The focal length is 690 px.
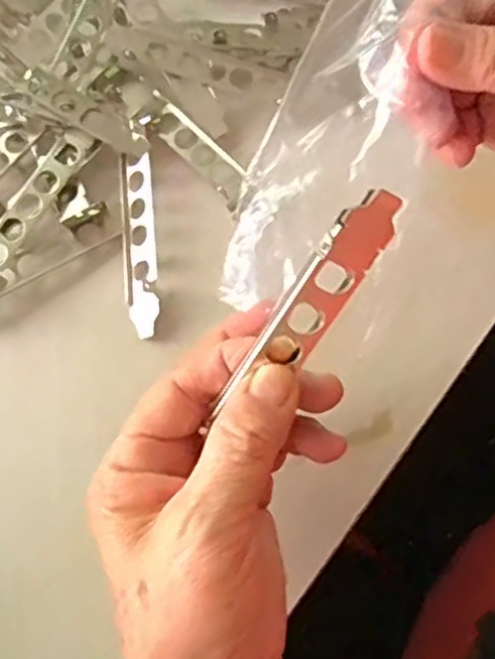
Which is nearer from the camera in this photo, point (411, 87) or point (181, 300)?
point (411, 87)

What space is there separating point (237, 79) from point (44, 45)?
10.9cm

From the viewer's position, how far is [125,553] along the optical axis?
246 millimetres

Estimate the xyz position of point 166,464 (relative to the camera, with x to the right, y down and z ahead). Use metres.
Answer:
(-0.029, 0.049, 0.257)

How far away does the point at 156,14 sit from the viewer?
0.384 metres

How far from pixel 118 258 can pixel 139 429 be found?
0.447 feet

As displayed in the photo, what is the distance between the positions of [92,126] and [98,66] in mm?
45

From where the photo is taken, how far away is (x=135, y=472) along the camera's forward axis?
10.00 inches

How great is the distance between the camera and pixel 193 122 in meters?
0.375

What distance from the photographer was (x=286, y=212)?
0.267 meters

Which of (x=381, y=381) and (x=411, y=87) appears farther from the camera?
(x=381, y=381)

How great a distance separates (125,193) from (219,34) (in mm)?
108

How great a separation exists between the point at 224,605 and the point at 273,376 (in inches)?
3.04

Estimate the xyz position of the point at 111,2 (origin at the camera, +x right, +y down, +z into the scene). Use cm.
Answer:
(-7.8, -18.7, 38.2)

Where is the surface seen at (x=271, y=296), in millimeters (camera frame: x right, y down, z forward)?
(10, -13, 276)

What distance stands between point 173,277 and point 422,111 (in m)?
0.159

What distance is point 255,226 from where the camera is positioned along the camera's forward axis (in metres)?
0.272

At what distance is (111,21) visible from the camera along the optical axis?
1.252 feet

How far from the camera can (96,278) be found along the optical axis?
36.8cm

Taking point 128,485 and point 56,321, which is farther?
point 56,321

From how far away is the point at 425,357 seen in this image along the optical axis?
35.1 centimetres
